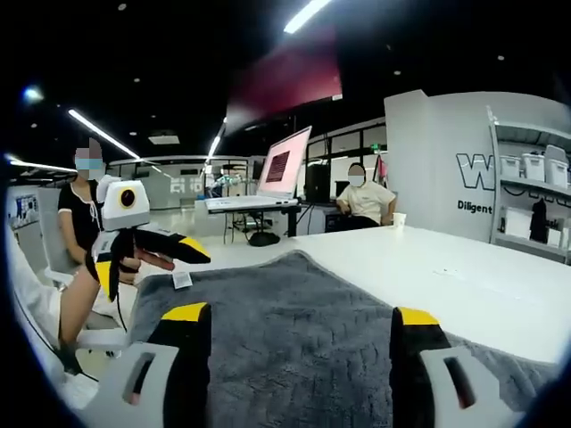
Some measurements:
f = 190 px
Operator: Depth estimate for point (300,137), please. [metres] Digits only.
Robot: 0.577
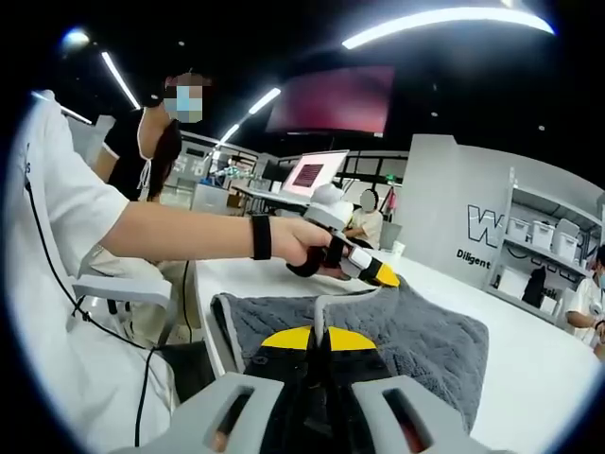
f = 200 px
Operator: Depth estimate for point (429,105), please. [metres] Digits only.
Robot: 1.834
